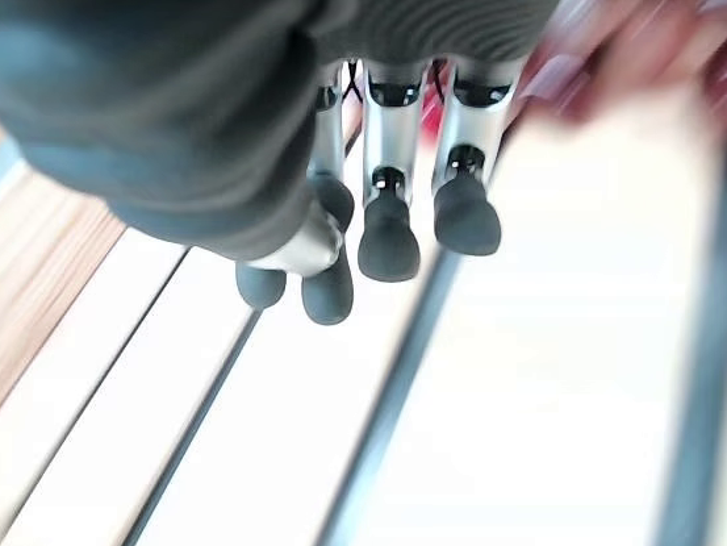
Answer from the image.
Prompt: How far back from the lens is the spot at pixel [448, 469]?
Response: 18.1 cm

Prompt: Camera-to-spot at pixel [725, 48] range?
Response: 20.3 cm

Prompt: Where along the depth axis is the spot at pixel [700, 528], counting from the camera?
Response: 16.1 cm

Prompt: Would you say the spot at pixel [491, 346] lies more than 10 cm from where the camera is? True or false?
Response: true

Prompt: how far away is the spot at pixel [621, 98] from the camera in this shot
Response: 22.0 cm

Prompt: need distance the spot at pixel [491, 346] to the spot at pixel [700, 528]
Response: 9.7 cm

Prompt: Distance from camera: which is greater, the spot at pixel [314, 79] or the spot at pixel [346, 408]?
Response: the spot at pixel [346, 408]

